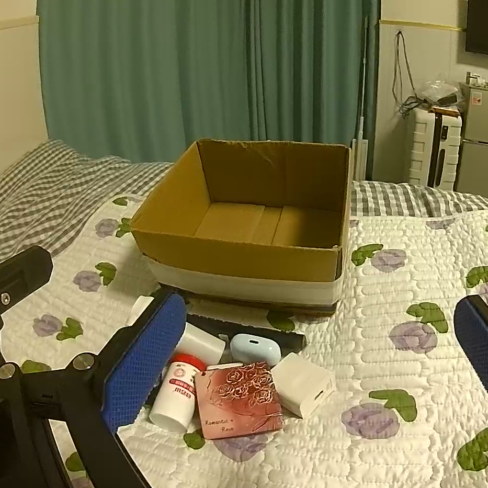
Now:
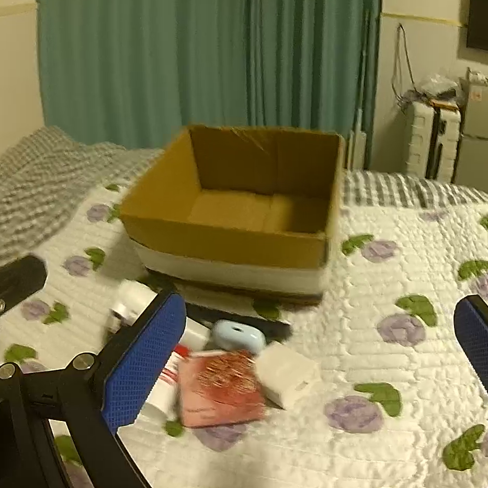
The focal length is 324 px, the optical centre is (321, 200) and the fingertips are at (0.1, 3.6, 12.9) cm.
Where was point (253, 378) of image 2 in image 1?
[270, 389]
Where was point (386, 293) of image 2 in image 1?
[397, 302]
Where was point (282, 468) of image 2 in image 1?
[302, 476]
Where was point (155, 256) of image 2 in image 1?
[167, 271]
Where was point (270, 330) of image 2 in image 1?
[285, 341]
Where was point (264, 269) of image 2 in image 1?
[277, 282]
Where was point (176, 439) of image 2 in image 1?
[197, 451]
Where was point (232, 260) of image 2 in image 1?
[244, 273]
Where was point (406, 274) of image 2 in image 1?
[416, 283]
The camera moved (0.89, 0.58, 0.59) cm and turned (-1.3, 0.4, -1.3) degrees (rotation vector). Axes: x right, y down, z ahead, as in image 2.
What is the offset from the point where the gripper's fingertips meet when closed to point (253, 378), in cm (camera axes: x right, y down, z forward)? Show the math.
In image 1: (270, 389)
Lens distortion: too large to triangulate
Depth ≈ 23.7 cm
Right of the camera ≈ -5.7 cm
Down from the camera ≈ 14.9 cm
Offset = (right, down, depth) - fingertips = (-5.7, 14.9, 23.7) - (0.1, 3.6, 12.9) = (-5.8, 11.3, 10.8) cm
Would closing now pinch that exact spot? no
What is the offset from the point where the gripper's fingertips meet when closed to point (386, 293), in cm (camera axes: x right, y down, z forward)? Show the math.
In image 1: (397, 302)
Lens distortion: small
With the camera's turn undone = (397, 302) rotated by (1.3, -0.4, 1.3) degrees = (392, 295)
Parallax in x = 392 - 386 = 6 px, too small to triangulate
Depth ≈ 33.9 cm
Right of the camera ≈ 7.1 cm
Down from the camera ≈ 10.1 cm
Offset = (right, down, depth) - fingertips = (7.1, 10.1, 33.9) - (0.1, 3.6, 12.9) = (7.0, 6.5, 21.0) cm
Would closing now pinch that exact spot? no
